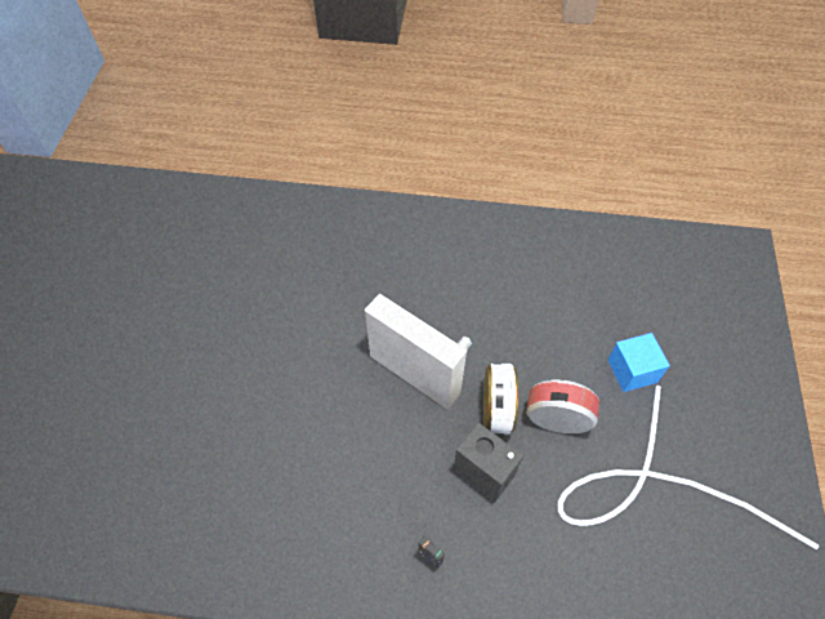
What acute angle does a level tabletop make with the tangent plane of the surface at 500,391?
approx. 12 degrees
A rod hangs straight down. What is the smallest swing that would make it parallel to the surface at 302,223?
approx. 90 degrees
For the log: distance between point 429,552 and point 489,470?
approx. 11.0 cm
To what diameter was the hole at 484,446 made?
approx. 2.1 cm
